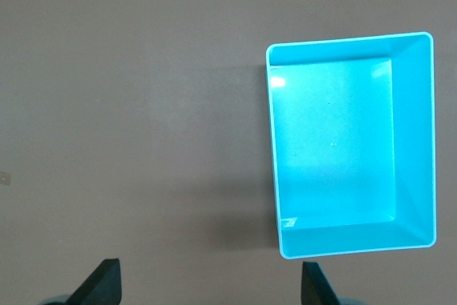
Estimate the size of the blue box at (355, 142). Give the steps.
Physical size ≈ 31.8 cm
Edge pixels: (348, 39), (363, 250)
Size in the image = sqrt((363 - 348)^2 + (250 - 39)^2) = 212 px
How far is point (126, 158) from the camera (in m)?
0.55
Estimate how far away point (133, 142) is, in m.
0.55
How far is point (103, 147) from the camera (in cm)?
55.1
